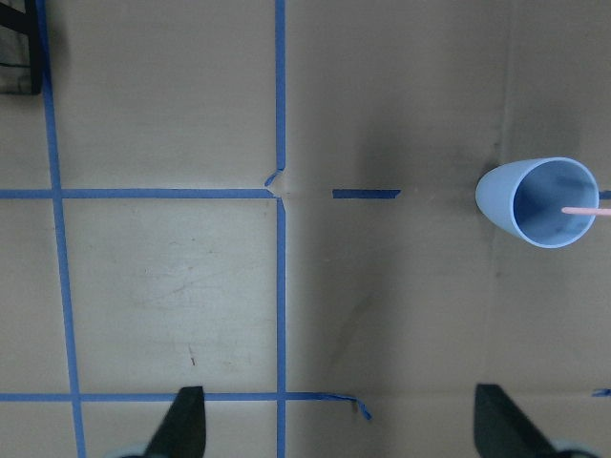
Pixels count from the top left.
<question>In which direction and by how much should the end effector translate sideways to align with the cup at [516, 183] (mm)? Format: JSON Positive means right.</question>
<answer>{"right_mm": 166}</answer>
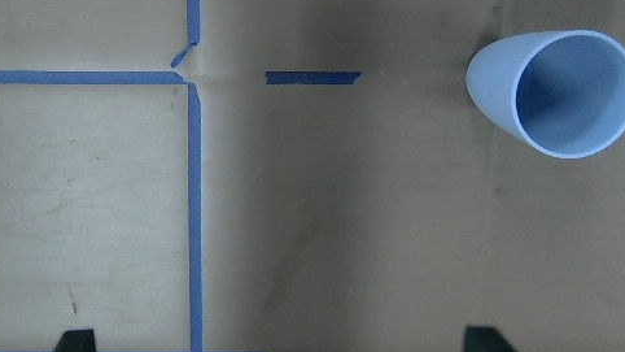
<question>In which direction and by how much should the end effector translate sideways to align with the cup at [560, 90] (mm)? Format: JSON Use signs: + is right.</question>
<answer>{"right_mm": 225}</answer>
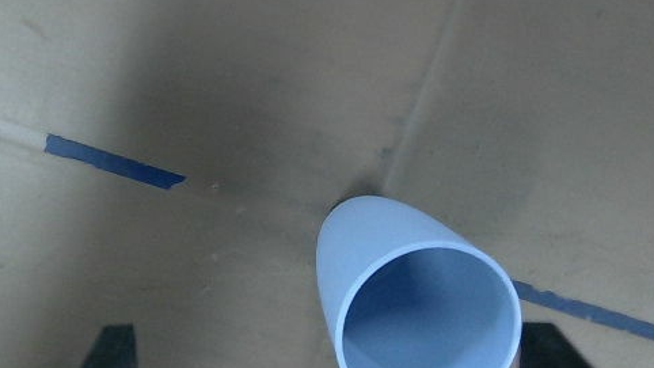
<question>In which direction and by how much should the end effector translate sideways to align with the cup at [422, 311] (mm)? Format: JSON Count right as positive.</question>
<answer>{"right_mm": 60}</answer>
